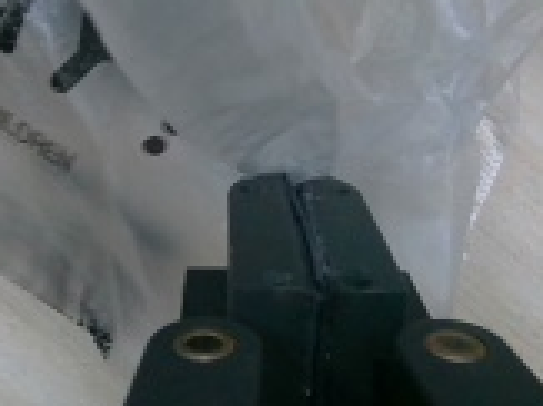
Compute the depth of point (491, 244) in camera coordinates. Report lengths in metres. 0.145 m
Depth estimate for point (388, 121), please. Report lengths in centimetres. 12.6 cm
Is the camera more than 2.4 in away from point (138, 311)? Yes
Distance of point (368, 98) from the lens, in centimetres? 12.7 cm
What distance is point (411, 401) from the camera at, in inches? 2.7 in
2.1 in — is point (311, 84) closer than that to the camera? No
